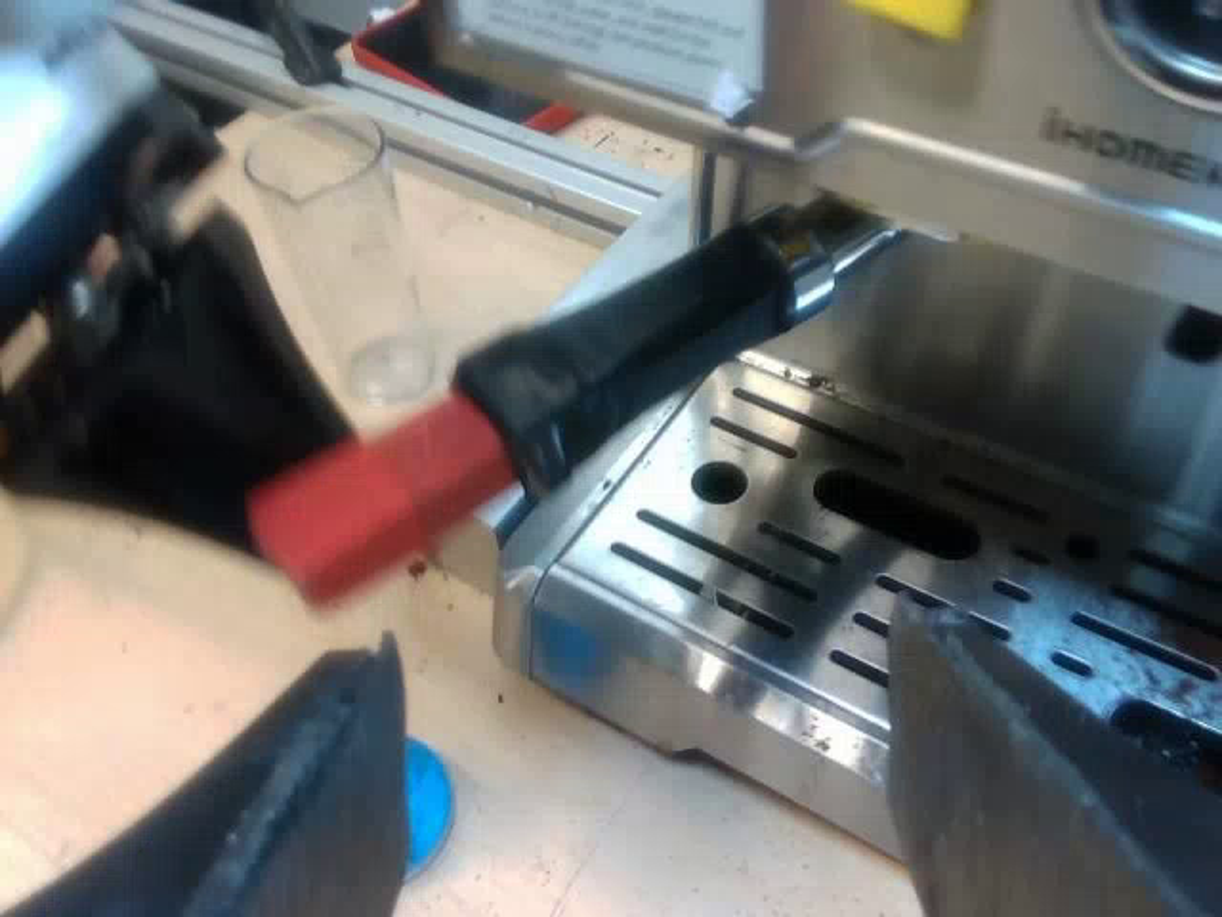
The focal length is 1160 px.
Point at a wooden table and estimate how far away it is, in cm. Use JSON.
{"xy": [153, 669], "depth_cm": 41.6}
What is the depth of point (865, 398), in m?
0.410
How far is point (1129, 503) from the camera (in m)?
0.373
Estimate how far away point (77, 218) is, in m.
0.207
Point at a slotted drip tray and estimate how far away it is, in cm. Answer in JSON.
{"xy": [860, 574], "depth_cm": 36.3}
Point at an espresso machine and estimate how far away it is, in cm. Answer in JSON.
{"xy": [993, 172], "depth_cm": 19.1}
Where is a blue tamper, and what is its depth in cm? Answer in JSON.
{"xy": [424, 803], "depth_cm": 36.3}
